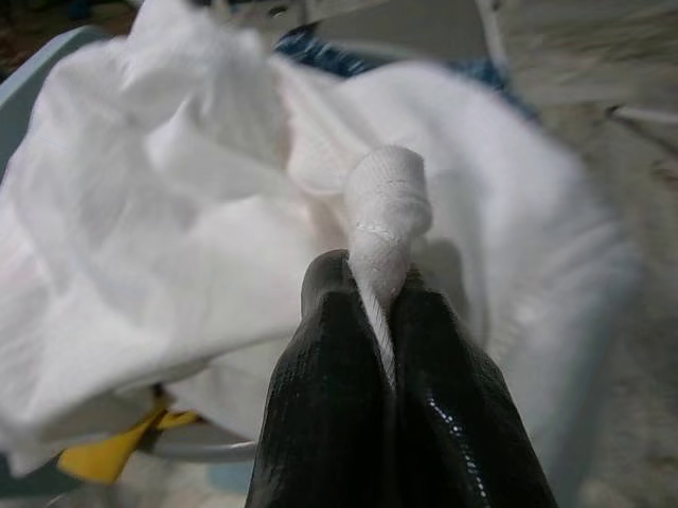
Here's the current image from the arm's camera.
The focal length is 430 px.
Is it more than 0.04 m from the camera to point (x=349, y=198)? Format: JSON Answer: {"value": true}
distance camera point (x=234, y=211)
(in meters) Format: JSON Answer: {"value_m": 0.138}
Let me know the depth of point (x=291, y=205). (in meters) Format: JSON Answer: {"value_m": 0.132}
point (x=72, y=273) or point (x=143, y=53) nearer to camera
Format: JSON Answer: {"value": "point (x=72, y=273)"}
